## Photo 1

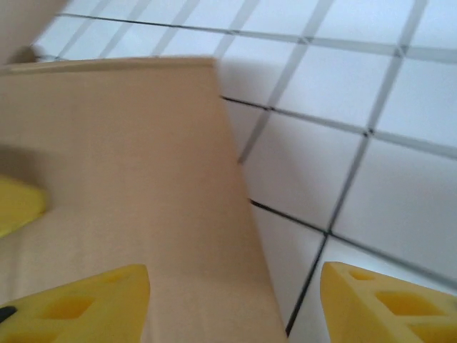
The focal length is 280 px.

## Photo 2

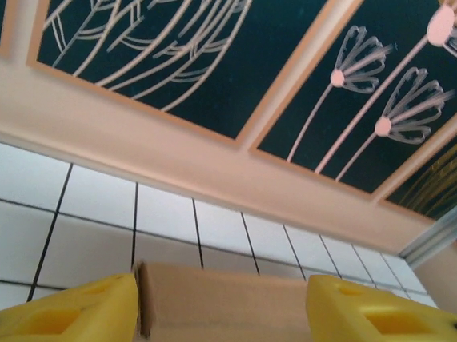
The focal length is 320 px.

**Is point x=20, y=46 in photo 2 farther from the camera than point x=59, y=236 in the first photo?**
yes

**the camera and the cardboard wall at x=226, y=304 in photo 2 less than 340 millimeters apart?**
yes

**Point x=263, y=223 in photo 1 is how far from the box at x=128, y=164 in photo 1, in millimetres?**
123

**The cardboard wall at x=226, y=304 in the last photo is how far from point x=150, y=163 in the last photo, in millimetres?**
366

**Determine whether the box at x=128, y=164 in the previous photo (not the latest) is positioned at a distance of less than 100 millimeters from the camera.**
no

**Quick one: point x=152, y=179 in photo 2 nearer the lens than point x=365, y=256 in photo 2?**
yes

